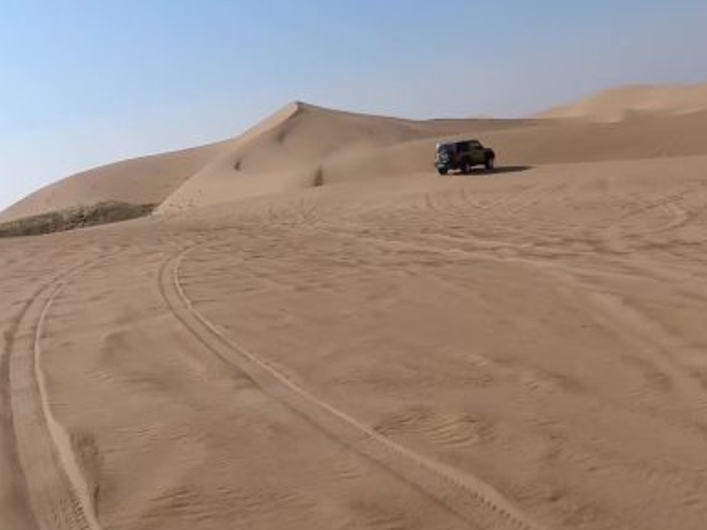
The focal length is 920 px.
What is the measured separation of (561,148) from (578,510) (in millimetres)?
42346

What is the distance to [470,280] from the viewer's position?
9.85 meters

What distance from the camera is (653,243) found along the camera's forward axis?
1220 cm

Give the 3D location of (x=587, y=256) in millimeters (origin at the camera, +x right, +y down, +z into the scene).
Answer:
(2845, -97, 11255)

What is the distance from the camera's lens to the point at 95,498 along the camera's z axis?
3963mm

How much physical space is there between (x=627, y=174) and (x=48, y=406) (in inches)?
953

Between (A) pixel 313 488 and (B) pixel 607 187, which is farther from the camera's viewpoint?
(B) pixel 607 187

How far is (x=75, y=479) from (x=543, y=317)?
14.7ft

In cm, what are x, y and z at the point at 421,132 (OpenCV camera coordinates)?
(490, -963, 6726)

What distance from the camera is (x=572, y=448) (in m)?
4.39

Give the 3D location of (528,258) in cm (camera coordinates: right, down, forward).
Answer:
(217, -8, 1141)

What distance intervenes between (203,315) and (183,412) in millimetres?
3385

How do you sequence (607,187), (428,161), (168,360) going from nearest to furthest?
(168,360)
(607,187)
(428,161)

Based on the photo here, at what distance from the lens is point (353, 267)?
465 inches

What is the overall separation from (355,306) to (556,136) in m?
39.7

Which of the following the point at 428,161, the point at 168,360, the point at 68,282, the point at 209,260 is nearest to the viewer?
the point at 168,360

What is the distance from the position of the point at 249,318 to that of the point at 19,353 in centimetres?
204

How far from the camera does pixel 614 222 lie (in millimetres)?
15642

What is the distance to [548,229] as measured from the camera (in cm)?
1505

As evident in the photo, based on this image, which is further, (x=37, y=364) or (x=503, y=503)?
(x=37, y=364)

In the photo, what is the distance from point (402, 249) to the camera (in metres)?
13.7

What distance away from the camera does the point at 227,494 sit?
3.98 meters

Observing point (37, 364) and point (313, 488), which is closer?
point (313, 488)
